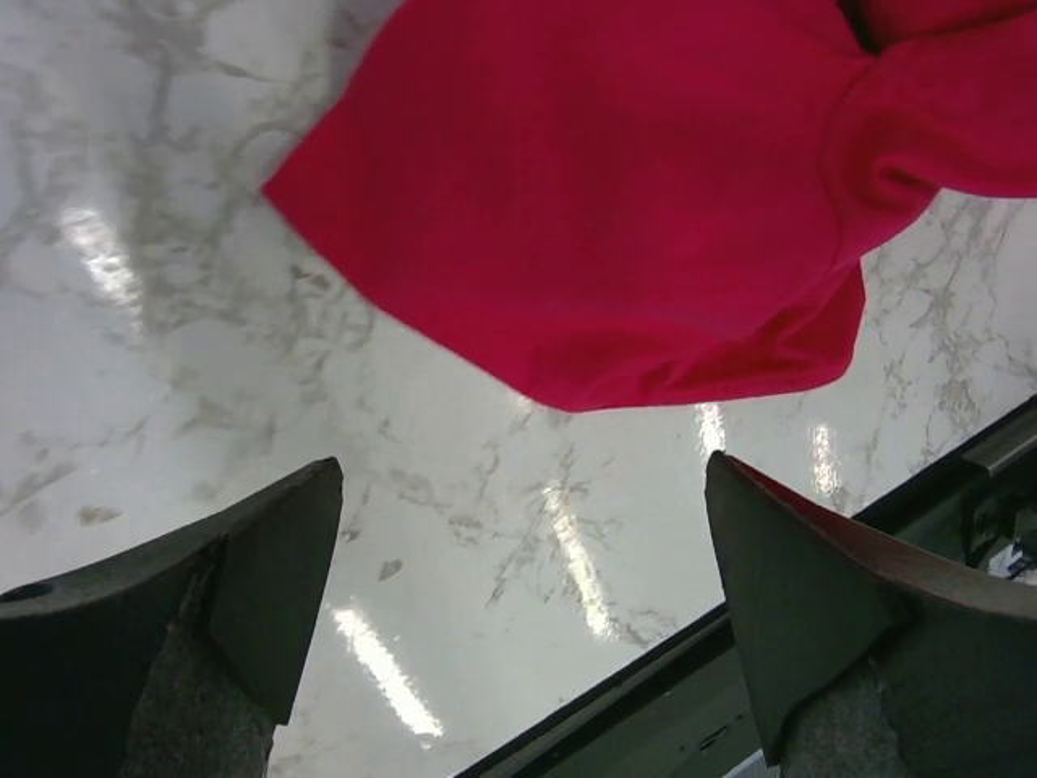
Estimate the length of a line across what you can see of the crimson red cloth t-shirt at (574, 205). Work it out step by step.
True size ≈ 22.9 cm
Endpoints: (276, 205), (926, 205)
Size in the image = 926 - 276 = 650 px
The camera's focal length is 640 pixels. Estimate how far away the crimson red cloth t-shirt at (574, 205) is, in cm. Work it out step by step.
Distance = focal length * true size / size in the image = 640 * 22.9 / 650 = 22.5 cm
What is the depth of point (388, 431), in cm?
23.4
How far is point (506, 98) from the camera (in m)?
0.19
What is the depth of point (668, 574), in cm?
33.3
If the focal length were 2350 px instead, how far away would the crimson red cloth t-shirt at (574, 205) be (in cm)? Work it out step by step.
Distance = focal length * true size / size in the image = 2350 * 22.9 / 650 = 82.8 cm
